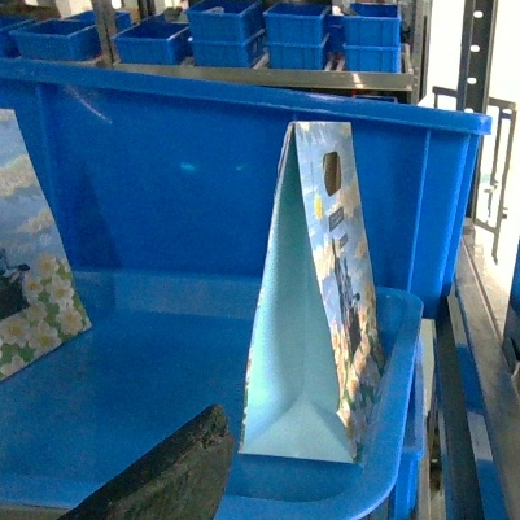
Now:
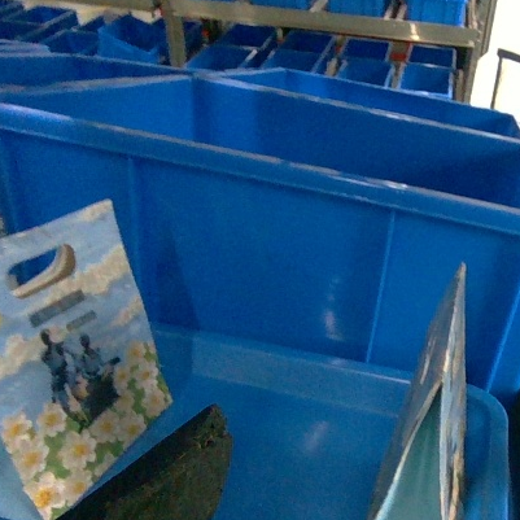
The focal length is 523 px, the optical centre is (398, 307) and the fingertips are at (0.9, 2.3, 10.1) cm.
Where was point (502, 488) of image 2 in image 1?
[413, 342]
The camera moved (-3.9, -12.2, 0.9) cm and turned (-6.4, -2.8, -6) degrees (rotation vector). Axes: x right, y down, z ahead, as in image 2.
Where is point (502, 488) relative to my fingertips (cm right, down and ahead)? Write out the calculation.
Same point in image 1: (413, 342)
Lens distortion: small
With the camera's turn undone = (413, 342) rotated by (6.4, 2.8, 6) degrees = (438, 286)
Parallax in y = 286 - 488 = -202 px
Pixels from centre = 286 - 307 = -21 px
Depth = (focal length * move down - pixels from centre * move ahead) / parallax = (523 * (-12.2) - (-21) * 0.9) / (-202) = (-6380.6 - (-18.9)) / (-202) = -6361.7 / (-202) = 31.5 cm
Right of the camera = (x - centre x) * depth / focal length = (502 - 398) * 31.5 / 523 = 6.3 cm
Down from the camera = (y - centre y) * depth / focal length = (488 - 307) * 31.5 / 523 = 10.9 cm
Offset = (right, down, depth) - fingertips = (6.3, 10.9, 31.5) - (0.9, 2.3, 10.1) = (5.4, 8.6, 21.4) cm
Would the fingertips close on that exact spot? no
